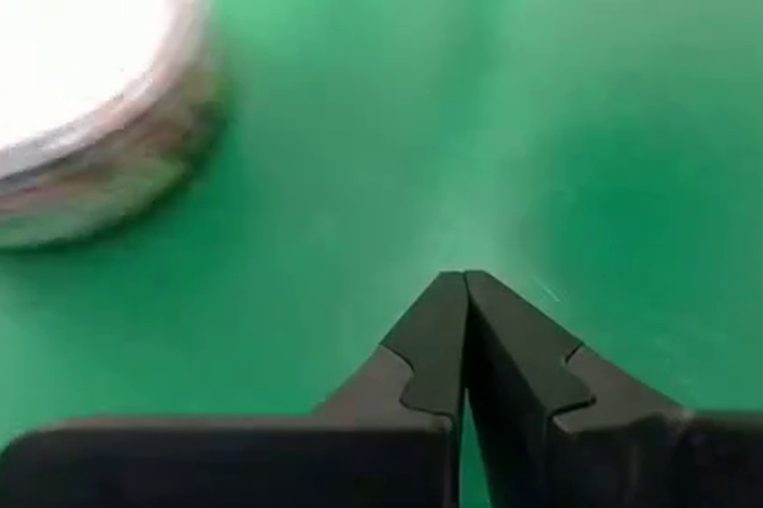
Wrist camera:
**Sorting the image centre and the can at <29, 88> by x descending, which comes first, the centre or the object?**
The centre.

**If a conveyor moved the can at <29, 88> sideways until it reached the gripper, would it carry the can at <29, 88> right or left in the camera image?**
Right.

